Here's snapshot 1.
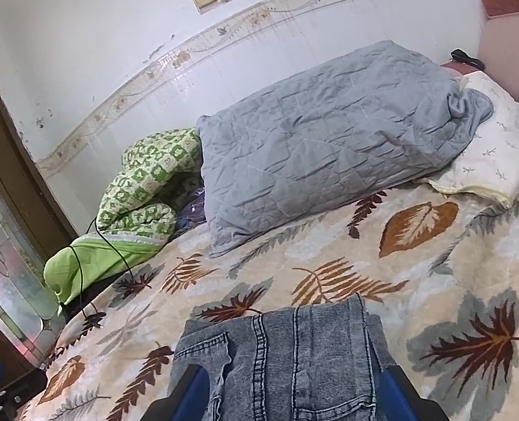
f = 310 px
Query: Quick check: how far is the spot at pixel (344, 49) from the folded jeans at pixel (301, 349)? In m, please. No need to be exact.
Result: 0.94 m.
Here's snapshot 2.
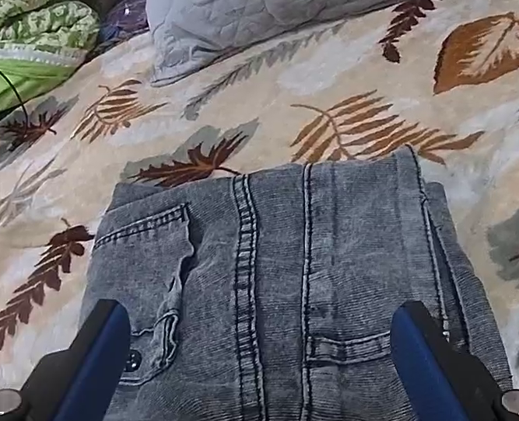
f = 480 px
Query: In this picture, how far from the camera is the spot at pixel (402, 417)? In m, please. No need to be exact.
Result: 0.18 m.
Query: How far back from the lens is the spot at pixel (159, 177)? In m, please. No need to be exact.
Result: 0.46 m.
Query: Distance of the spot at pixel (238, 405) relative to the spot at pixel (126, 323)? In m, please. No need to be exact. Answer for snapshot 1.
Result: 0.46 m.
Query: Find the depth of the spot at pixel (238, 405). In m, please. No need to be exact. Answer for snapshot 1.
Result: 0.23 m.
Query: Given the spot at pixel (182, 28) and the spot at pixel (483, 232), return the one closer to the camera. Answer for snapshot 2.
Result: The spot at pixel (483, 232).
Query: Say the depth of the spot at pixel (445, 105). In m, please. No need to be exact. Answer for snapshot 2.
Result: 0.38 m.
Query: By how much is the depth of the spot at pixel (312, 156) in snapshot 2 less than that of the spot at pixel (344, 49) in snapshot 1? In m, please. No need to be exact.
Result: 0.49 m.
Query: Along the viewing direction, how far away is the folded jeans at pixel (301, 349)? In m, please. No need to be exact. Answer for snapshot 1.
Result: 0.26 m.
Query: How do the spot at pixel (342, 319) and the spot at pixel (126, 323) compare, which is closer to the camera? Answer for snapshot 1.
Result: The spot at pixel (342, 319).
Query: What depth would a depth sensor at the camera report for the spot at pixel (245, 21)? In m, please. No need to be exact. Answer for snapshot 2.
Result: 0.57 m.
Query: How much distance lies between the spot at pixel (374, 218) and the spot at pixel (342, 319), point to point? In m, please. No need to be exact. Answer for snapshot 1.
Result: 0.28 m.
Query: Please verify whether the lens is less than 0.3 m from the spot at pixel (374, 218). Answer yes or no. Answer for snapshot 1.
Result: No.
